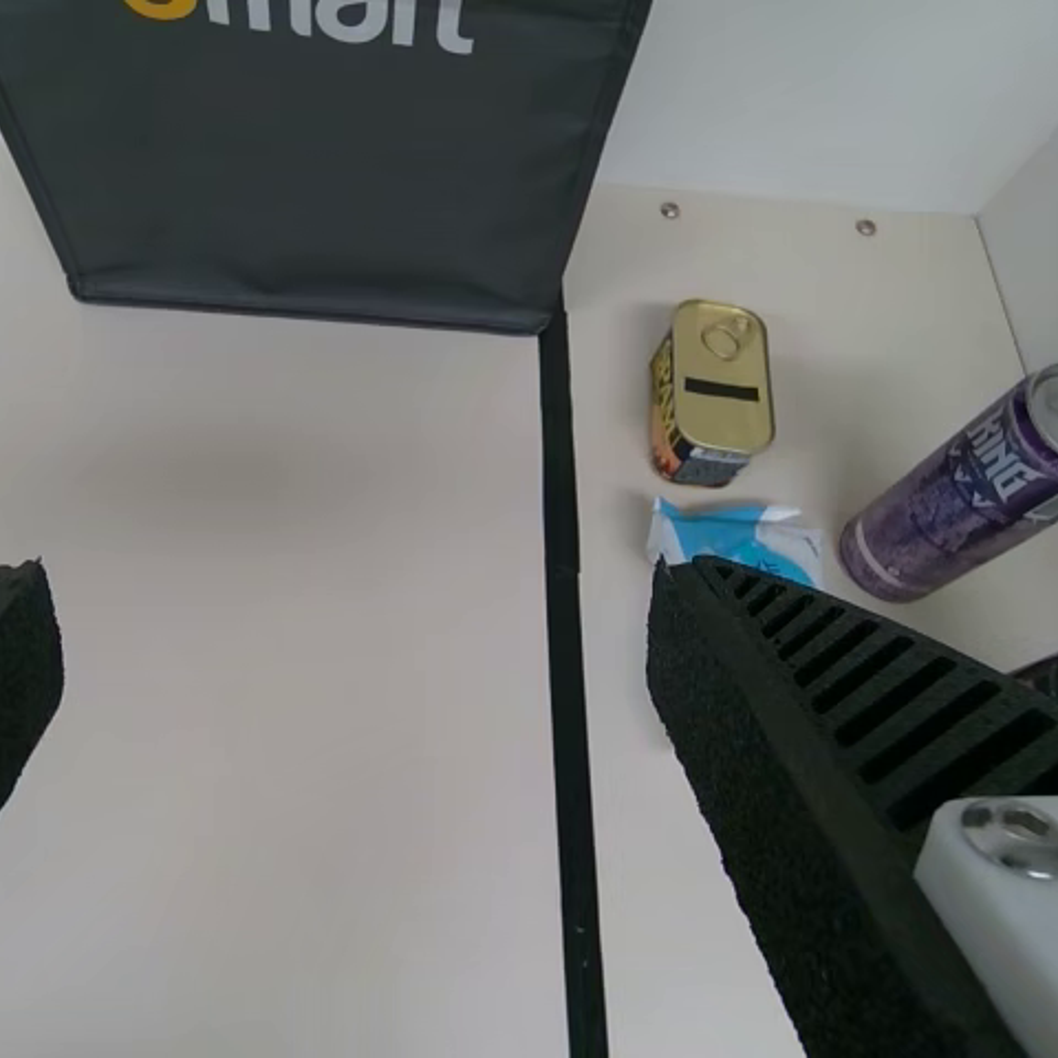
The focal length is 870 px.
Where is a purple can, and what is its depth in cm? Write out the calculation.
Position in the image: (1039, 452)
Endpoints: (959, 434), (1022, 540)
Span in the image = √((1022 - 959)² + (540 - 434)²) = 123 px
Actual span ≈ 5.5 cm
Depth = focal length · actual span / span in the image = 870 · 5.5 / 123 = 38.9 cm
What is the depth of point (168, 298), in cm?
51.8
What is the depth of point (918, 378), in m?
0.547
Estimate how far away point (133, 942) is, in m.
0.382
